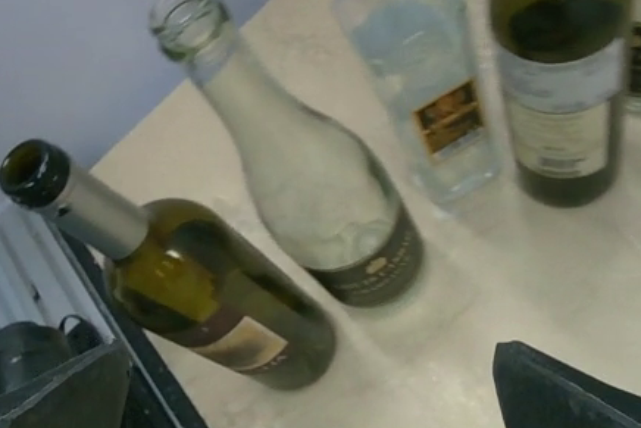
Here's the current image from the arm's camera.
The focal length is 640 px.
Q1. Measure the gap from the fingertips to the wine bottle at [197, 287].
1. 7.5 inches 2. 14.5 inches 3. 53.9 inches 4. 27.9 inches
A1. 1

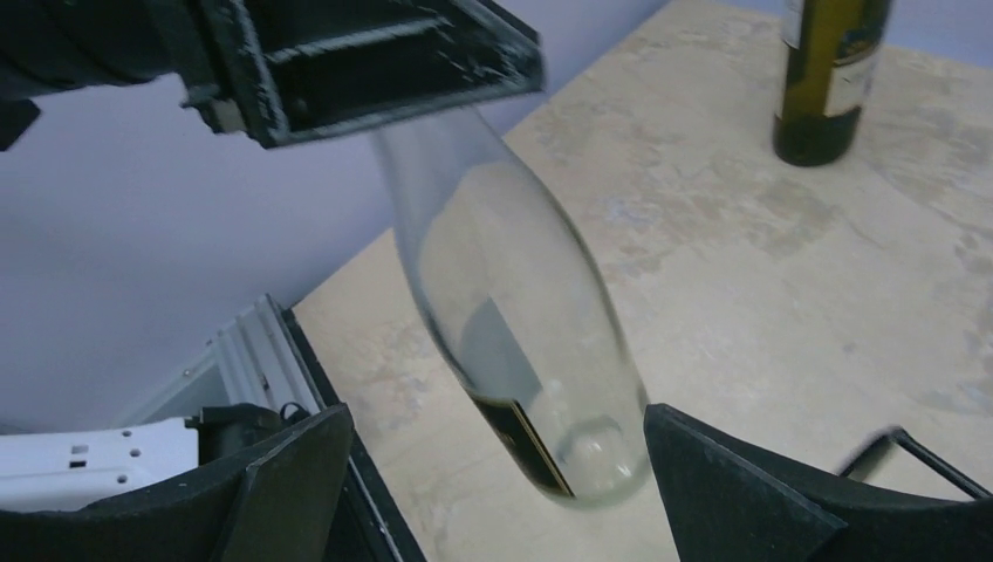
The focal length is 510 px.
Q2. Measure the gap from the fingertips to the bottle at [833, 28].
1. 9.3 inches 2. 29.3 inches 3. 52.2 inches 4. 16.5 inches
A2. 4

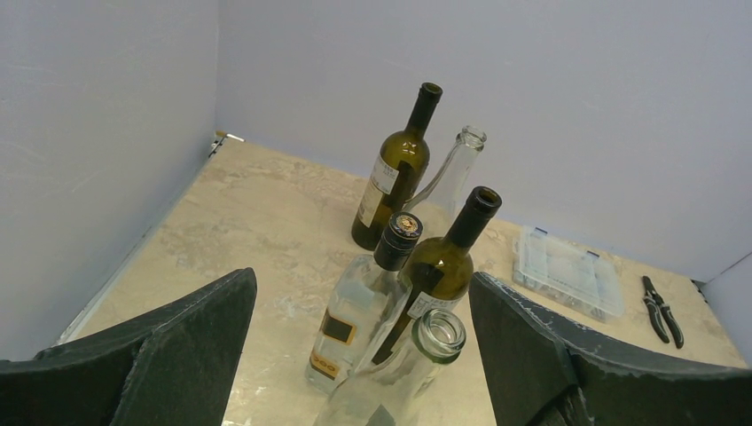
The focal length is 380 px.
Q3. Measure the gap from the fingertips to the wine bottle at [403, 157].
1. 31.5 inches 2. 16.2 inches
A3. 2

